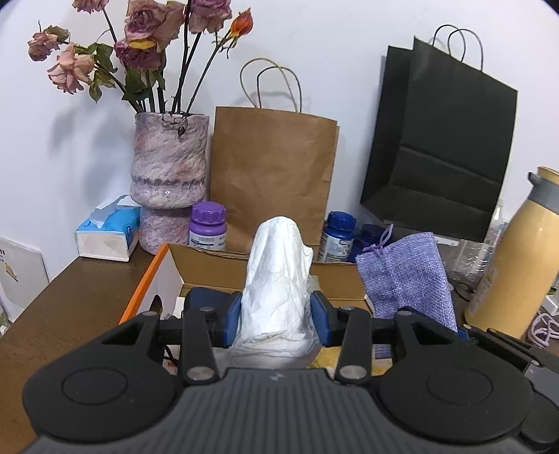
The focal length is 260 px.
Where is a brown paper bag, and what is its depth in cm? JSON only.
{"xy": [272, 160], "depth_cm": 40.0}
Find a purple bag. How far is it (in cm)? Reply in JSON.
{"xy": [404, 273], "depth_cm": 17.3}
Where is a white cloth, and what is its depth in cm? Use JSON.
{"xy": [276, 336], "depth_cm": 11.3}
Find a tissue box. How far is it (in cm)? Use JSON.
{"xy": [113, 240], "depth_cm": 36.2}
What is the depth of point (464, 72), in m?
0.302
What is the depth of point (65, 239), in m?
0.531
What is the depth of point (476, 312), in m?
0.346
